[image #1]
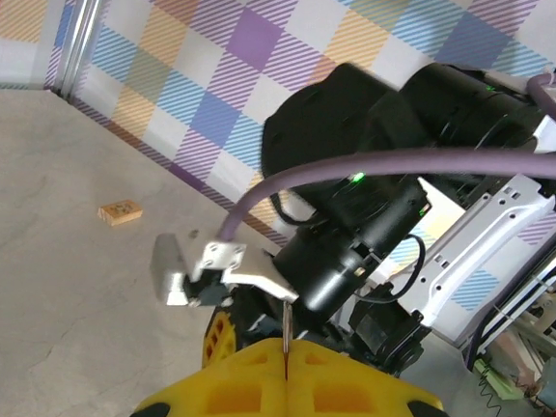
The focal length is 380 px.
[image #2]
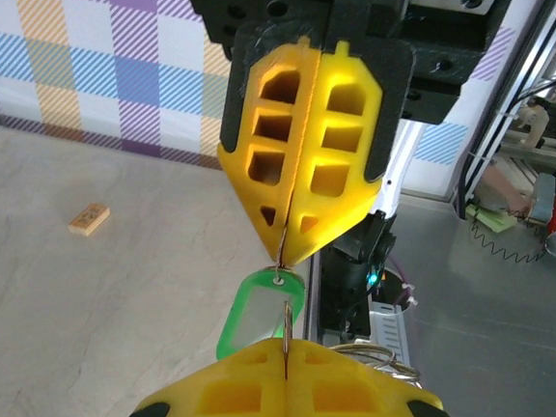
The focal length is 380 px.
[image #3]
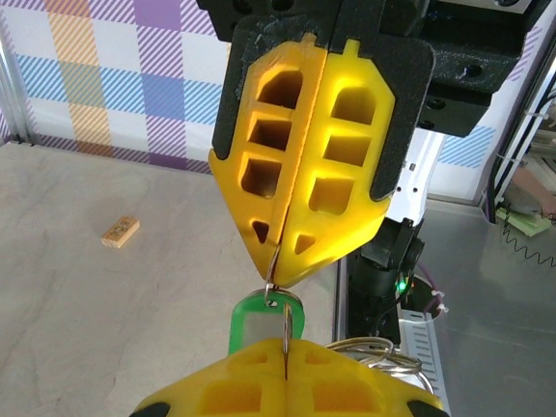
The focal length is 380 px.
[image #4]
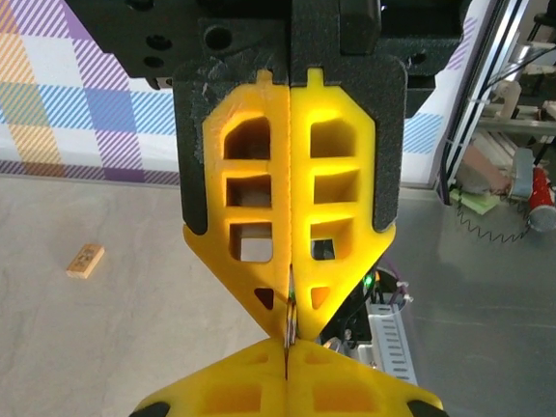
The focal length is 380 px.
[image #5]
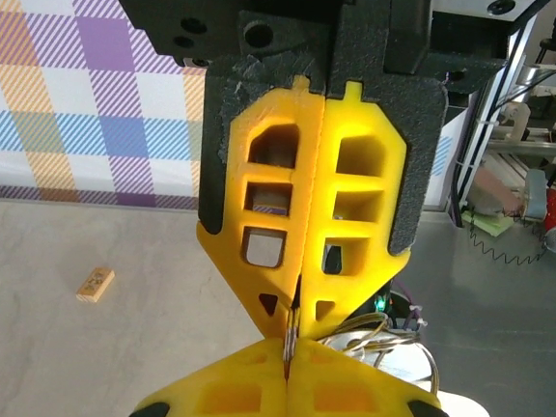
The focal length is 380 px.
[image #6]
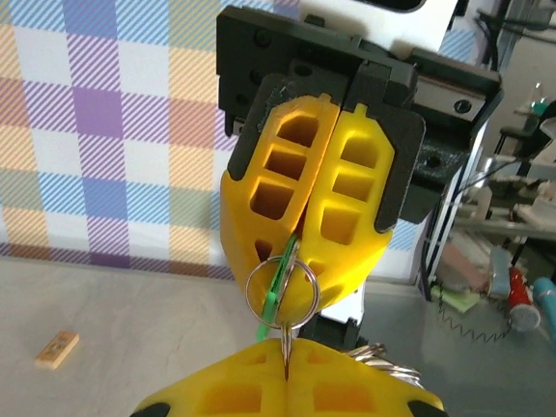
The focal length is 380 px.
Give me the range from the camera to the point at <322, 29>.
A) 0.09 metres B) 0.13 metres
B

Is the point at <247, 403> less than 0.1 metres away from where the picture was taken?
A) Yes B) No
A

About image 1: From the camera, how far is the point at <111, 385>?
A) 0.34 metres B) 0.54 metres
A

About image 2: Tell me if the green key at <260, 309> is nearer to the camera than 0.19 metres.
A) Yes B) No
A

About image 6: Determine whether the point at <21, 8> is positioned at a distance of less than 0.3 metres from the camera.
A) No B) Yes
A

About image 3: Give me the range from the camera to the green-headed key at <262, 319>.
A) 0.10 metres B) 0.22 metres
A

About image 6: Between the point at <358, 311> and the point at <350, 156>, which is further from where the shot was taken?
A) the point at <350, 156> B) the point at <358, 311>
B

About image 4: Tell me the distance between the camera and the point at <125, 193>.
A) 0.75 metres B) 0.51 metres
A

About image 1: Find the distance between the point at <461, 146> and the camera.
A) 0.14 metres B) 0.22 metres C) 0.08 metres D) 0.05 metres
B

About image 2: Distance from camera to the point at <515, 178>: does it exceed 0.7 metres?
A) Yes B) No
A

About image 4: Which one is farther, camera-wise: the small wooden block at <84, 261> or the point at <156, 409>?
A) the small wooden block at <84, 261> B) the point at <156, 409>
A

